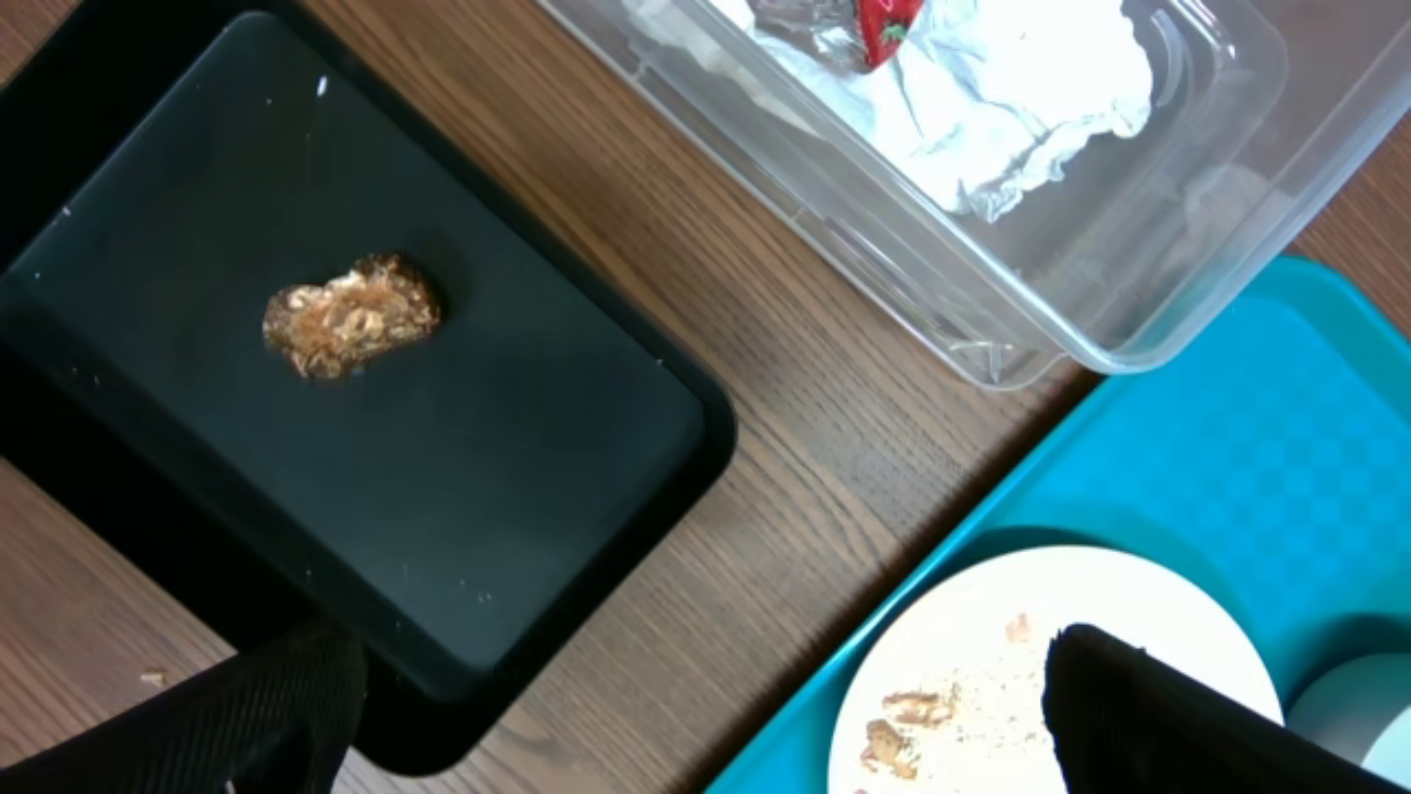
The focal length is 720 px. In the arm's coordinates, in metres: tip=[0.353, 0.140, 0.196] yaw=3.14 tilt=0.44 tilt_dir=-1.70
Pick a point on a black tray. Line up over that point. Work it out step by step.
Black tray: at (433, 499)
Spot straight below the gripper: (676, 470)
Offset right in the image ≈ -0.100 m
Offset up in the image ≈ -0.013 m
Image right, in the arm's axes = (cos(yaw), sin(yaw)) = (cos(3.14), sin(3.14)) = (-1.000, 0.002)
Image up, in the arm's axes = (-sin(yaw), cos(yaw)) = (-0.002, -1.000)
Move = offset right × image right + offset up × image up = -0.100 × (-1.000, 0.002) + (-0.013) × (-0.002, -1.000) = (0.100, 0.013) m
Goal = tip + move = (0.353, 0.140) + (0.100, 0.013) = (0.453, 0.153) m
Distance to move = √(0.100² + 0.013²) = 0.101 m
Already lined up (within 0.02 m)? 0.101 ≥ 0.02, so no
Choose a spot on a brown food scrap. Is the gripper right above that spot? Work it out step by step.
Brown food scrap: at (336, 323)
Spot straight below the gripper: (676, 470)
Offset right in the image ≈ -0.130 m
Offset up in the image ≈ 0.058 m
Image right, in the arm's axes = (cos(yaw), sin(yaw)) = (cos(3.14), sin(3.14)) = (-1.000, 0.002)
Image up, in the arm's axes = (-sin(yaw), cos(yaw)) = (-0.002, -1.000)
Move = offset right × image right + offset up × image up = -0.130 × (-1.000, 0.002) + 0.058 × (-0.002, -1.000) = (0.130, -0.058) m
Goal = tip + move = (0.353, 0.140) + (0.130, -0.058) = (0.483, 0.082) m
Distance to move = √(0.130² + (-0.058)²) = 0.142 m
Lined up (within 0.02 m)? 0.142 ≥ 0.02, so no
